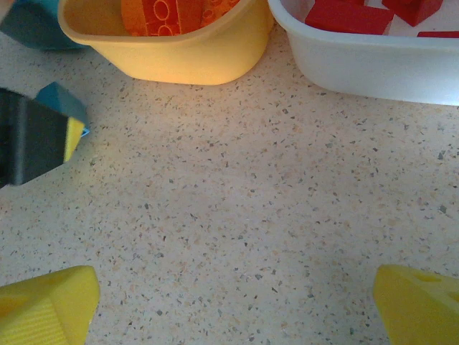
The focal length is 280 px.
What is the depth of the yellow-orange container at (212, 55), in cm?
19.6
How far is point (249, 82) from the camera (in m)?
0.217
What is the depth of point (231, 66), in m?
0.197
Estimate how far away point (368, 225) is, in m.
0.162
